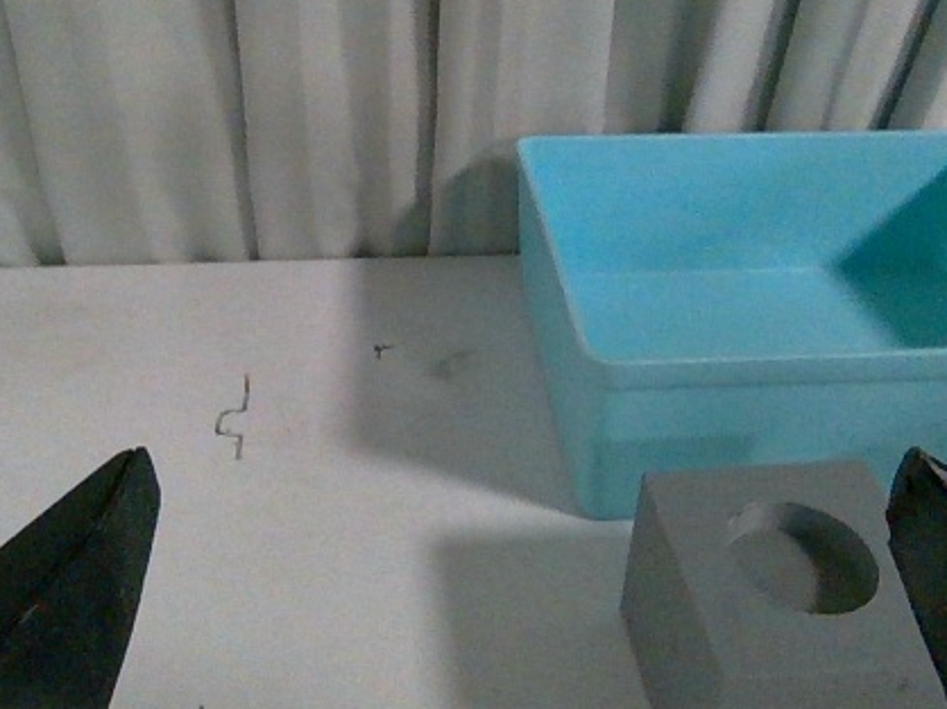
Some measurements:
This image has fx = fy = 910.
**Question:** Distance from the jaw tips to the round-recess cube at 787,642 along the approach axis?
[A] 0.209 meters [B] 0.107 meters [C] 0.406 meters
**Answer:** B

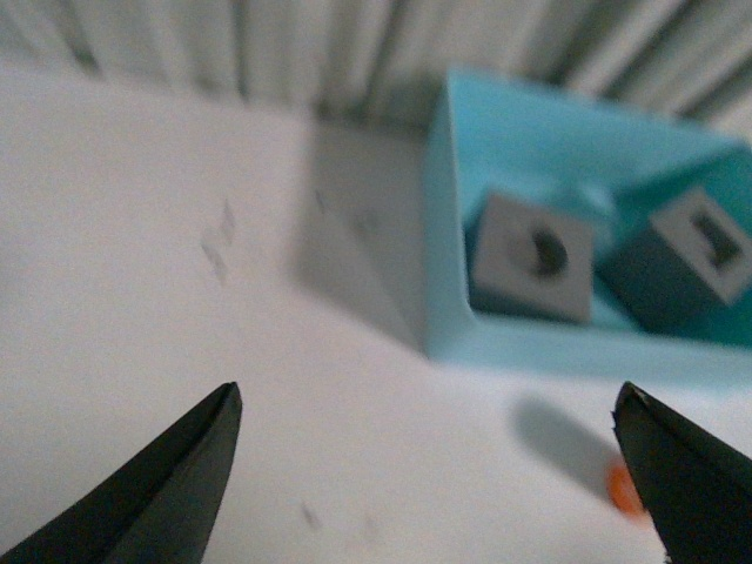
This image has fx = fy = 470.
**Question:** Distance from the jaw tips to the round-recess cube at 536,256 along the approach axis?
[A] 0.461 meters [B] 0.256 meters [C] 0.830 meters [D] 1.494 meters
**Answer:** B

